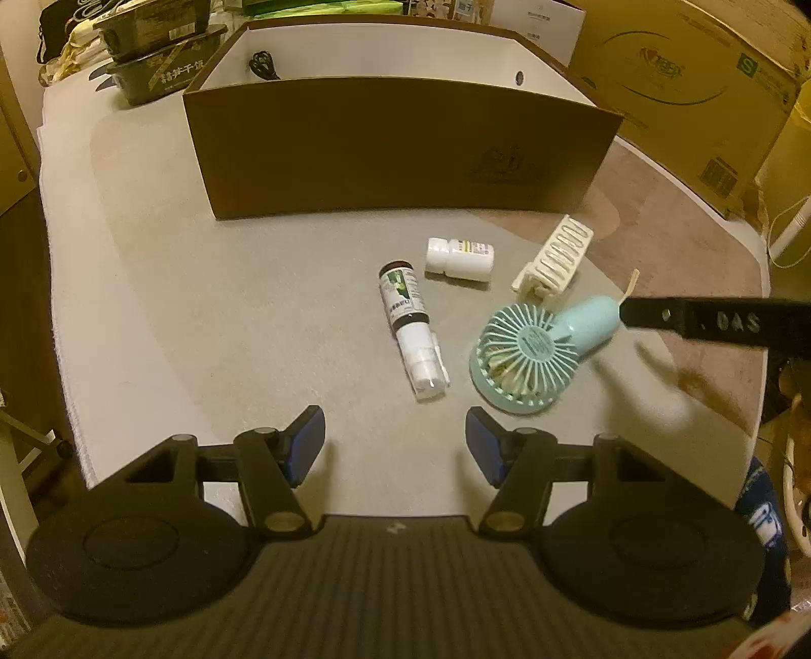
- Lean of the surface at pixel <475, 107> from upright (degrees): 1
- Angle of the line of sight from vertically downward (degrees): 32
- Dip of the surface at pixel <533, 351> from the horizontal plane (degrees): 1
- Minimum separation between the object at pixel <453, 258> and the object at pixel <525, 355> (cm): 3.8
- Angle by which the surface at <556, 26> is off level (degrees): 89
